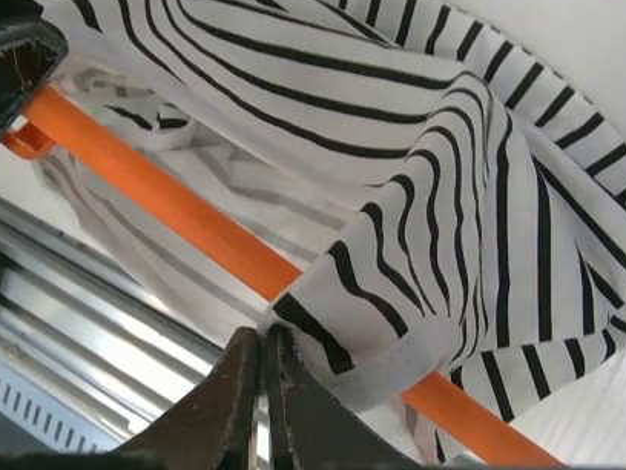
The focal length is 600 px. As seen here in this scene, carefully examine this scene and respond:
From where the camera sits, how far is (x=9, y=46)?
13.3 centimetres

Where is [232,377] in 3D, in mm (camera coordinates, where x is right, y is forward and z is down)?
(-14, 106, 25)

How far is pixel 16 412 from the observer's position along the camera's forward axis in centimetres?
44.3

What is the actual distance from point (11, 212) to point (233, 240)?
35.6 centimetres

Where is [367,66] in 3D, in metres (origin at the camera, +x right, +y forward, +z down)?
(0.024, 0.274, -0.075)

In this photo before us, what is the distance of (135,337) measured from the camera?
401mm

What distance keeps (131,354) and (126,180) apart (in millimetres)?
292

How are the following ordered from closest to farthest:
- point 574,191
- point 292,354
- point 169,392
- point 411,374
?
point 292,354 → point 411,374 → point 574,191 → point 169,392

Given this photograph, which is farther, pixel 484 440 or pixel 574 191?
pixel 574 191

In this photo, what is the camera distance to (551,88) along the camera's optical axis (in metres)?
0.305

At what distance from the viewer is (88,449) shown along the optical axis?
0.423 m

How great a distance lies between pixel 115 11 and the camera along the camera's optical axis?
20.4 centimetres

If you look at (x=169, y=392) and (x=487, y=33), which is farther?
(x=169, y=392)

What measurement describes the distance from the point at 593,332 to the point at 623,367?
40mm

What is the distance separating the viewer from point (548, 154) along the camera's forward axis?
0.950 ft

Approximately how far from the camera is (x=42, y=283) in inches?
16.74

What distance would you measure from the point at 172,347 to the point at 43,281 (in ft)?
0.376

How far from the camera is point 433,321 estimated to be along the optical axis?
15.5cm

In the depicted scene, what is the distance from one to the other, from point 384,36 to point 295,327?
0.779 feet

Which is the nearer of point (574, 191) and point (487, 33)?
point (574, 191)

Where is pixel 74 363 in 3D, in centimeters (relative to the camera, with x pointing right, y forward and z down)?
(-17.2, 42.0, 9.2)

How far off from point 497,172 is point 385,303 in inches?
5.63

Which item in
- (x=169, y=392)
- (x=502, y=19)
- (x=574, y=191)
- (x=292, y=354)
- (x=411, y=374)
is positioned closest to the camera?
(x=292, y=354)
